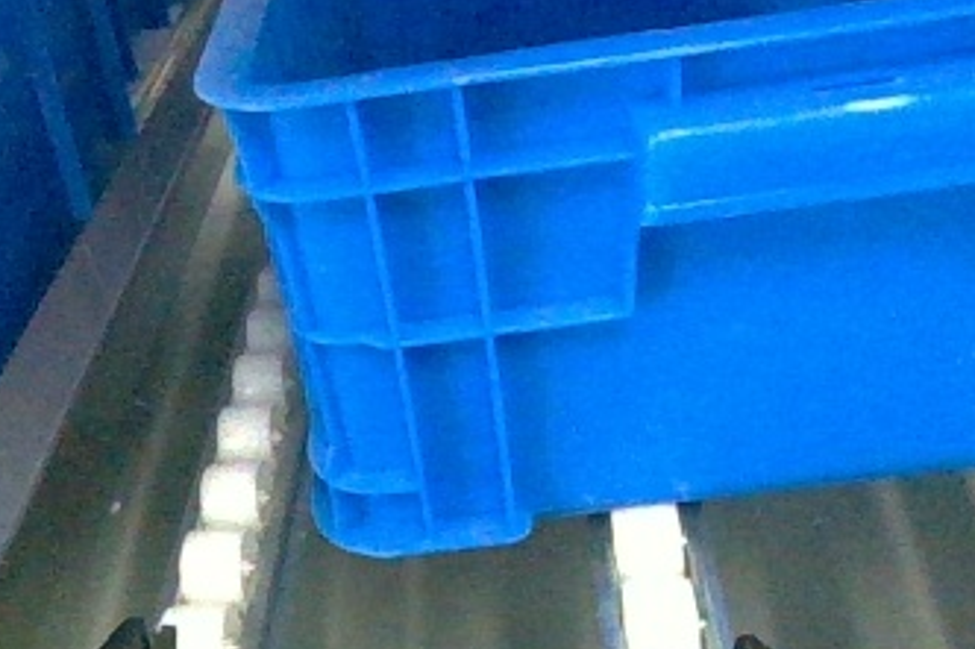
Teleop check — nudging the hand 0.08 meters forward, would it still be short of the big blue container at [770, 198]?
Yes
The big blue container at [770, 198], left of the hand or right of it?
right
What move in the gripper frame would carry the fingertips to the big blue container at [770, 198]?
0.094 meters to the right, 0.041 meters down, 0.195 meters forward
